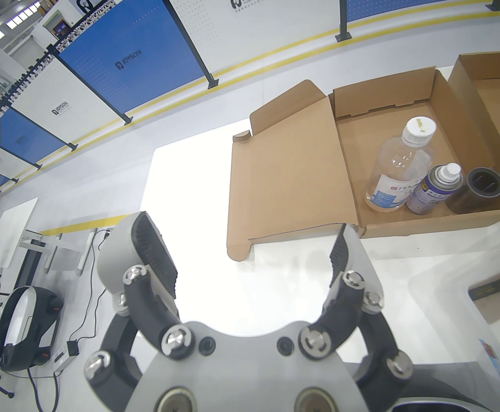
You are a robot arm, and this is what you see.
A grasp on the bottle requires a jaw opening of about 6.2 cm.
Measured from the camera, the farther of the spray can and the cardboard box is the cardboard box.
